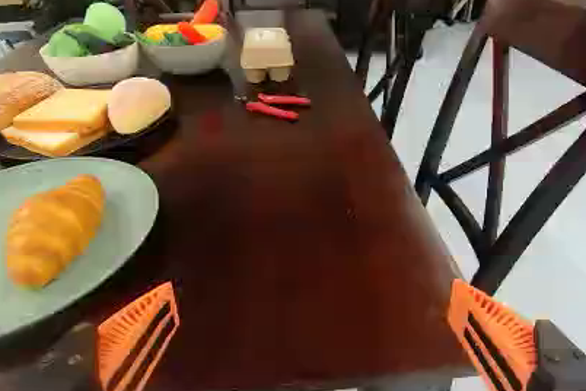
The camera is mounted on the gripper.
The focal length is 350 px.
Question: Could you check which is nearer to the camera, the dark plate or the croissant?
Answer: croissant

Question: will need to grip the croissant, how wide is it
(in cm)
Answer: 6.6

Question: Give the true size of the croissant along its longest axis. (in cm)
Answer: 11.5

